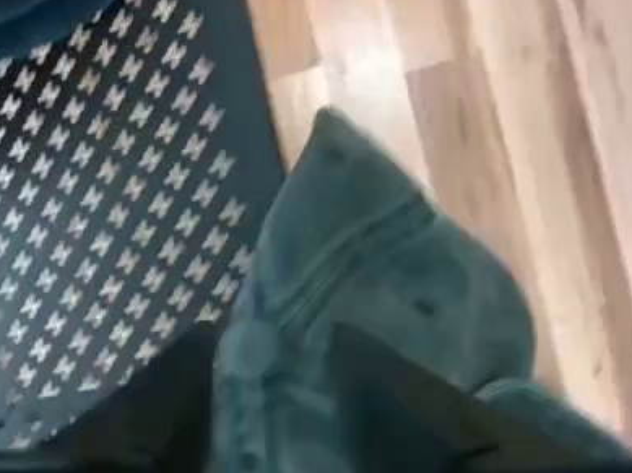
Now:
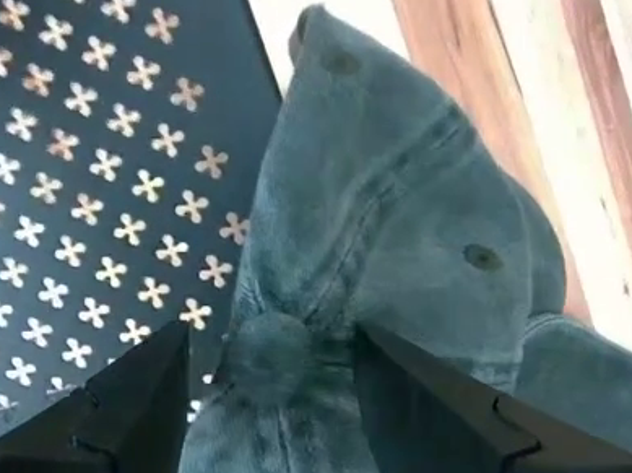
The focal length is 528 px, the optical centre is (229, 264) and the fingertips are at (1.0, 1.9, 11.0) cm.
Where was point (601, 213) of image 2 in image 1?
[578, 301]
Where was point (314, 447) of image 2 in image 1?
[276, 422]
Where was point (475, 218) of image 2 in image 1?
[426, 280]
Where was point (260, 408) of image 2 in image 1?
[243, 385]
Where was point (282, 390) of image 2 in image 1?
[257, 373]
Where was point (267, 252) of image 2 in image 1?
[260, 280]
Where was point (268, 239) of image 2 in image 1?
[261, 267]
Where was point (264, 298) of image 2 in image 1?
[254, 309]
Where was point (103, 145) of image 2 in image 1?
[160, 192]
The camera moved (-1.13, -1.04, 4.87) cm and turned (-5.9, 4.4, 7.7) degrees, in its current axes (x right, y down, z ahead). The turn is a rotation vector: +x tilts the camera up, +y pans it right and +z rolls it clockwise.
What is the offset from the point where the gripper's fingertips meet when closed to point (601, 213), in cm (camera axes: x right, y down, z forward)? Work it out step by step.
Same point in image 1: (578, 301)
Lens distortion: small
With the camera's turn undone = (578, 301) rotated by (5.9, -4.4, -7.7) degrees = (521, 204)
Disparity in x = 521 - 601 = -80 px
Pixels from centre = 521 - 229 = 292 px
Depth = (focal length * move right - pixels from centre * move ahead) / disparity = (528 * (-1.13) - 292 * 4.87) / (-80) = (-596.64 - 1422.04) / (-80) = -2018.68 / (-80) = 25.2 cm
Right of the camera ~ 18.0 cm
Down from the camera ~ -2.5 cm
From the fingertips = (right, down, depth) - fingertips = (18.0, -2.5, 25.2) - (1.0, 1.9, 11.0) = (17.0, -4.4, 14.2) cm
If I closed now, would that point be between the fingertips? no
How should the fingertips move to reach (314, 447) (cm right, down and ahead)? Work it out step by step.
Same point in image 1: (276, 422)
Lens distortion: small
With the camera's turn undone = (276, 422) rotated by (5.9, -4.4, -7.7) degrees = (251, 359)
Disparity in y = 359 - 447 = -88 px
Pixels from centre = 359 - 264 = 95 px
Depth = (focal length * move down - pixels from centre * move ahead) / disparity = (528 * (-1.04) - 95 * 4.87) / (-88) = (-549.12 - 462.65) / (-88) = -1011.77 / (-88) = 11.5 cm
Right of the camera = (x - centre x) * depth / focal length = (314 - 229) * 11.5 / 528 = 1.9 cm
Down from the camera = (y - centre y) * depth / focal length = (447 - 264) * 11.5 / 528 = 4.0 cm
From the fingertips = (right, down, depth) - fingertips = (1.9, 4.0, 11.5) - (1.0, 1.9, 11.0) = (0.9, 2.1, 0.5) cm
If I closed now, would that point be between the fingertips? no
